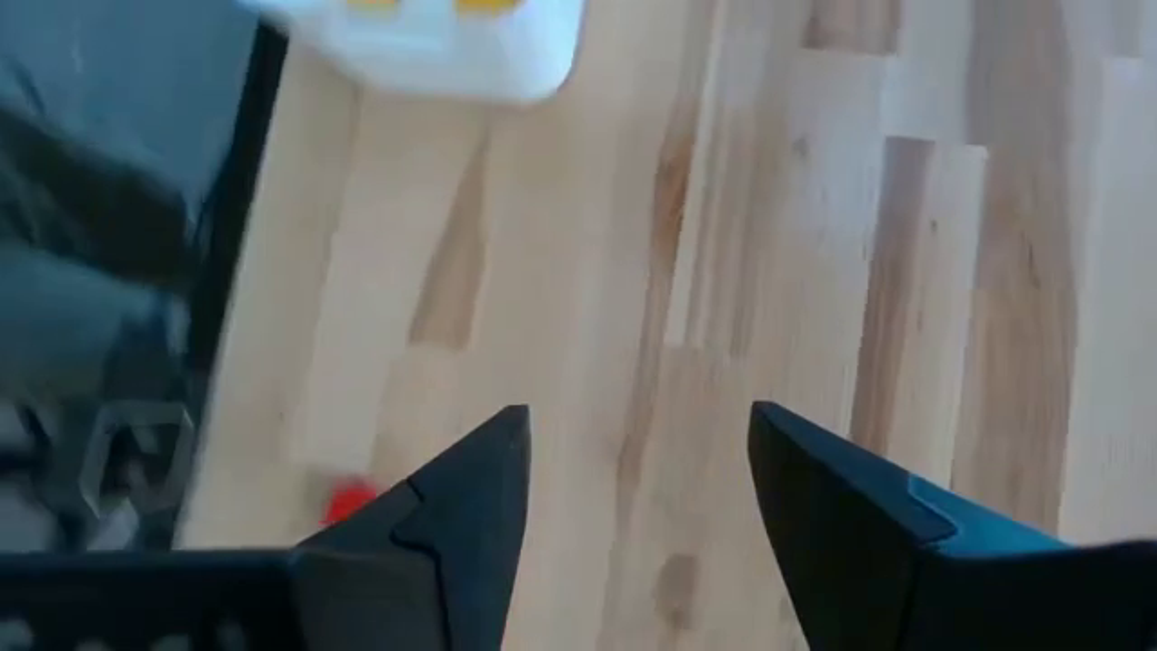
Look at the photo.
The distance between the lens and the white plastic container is 24cm.
